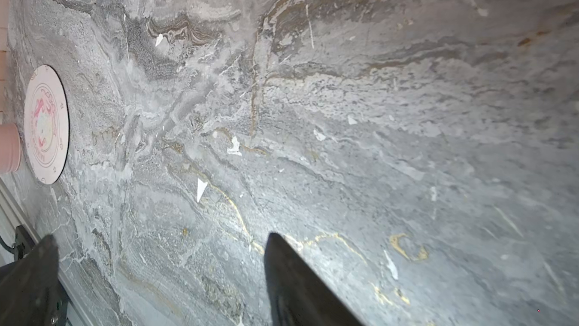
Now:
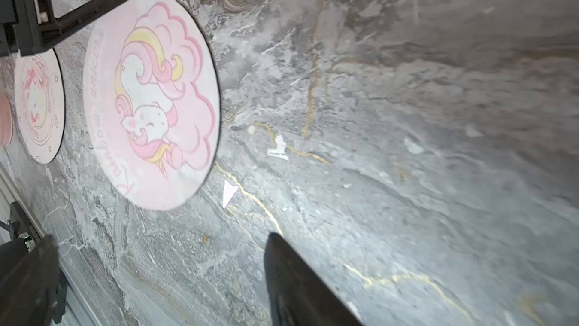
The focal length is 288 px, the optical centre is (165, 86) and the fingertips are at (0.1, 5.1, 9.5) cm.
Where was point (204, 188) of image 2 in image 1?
[183, 187]
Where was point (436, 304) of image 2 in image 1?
[344, 254]
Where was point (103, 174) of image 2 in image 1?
[101, 187]
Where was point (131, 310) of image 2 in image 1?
[125, 312]
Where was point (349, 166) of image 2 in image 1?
[281, 155]
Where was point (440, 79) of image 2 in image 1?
[330, 86]
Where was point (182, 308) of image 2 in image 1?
[168, 300]
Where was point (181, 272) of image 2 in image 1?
[166, 265]
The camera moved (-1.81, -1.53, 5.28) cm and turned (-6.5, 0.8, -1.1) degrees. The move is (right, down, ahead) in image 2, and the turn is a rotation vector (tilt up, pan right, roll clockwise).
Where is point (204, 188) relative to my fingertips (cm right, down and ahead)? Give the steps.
In image 1: (183, 187)
Lens distortion: small
With the camera's turn undone = (183, 187) rotated by (6.5, -0.8, 1.1) degrees = (177, 152)
Disparity in y = 152 − 188 = -36 px
Pixels from centre = 152 − 86 = 66 px
Depth = (focal length × move down − pixels from centre × move ahead) / disparity = (288 × (-1.53) − 66 × 5.28) / (-36) = (-440.64 − 348.48) / (-36) = -789.12 / (-36) = 21.9 cm
Right of the camera ≈ 3.0 cm
Down from the camera ≈ 7.2 cm
Offset = (right, down, depth) − fingertips = (3.0, 7.2, 21.9) − (0.1, 5.1, 9.5) = (2.9, 2.1, 12.4) cm
Between the fingers? no
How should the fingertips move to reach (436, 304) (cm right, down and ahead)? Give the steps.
In image 1: (344, 254)
Lens distortion: small
With the camera's turn undone = (344, 254) rotated by (6.5, -0.8, 1.1) degrees = (326, 215)
Disparity in x = 326 − 436 = -110 px
Pixels from centre = 326 − 165 = 161 px
Depth = (focal length × move right − pixels from centre × move ahead) / disparity = (288 × (-1.81) − 161 × 5.28) / (-110) = (-521.28 − 850.08) / (-110) = -1371.36 / (-110) = 12.5 cm
Right of the camera ≈ 11.8 cm
Down from the camera ≈ 8.8 cm
Offset = (right, down, depth) − fingertips = (11.8, 8.8, 12.5) − (0.1, 5.1, 9.5) = (11.7, 3.7, 3.0) cm
Between the fingers? no
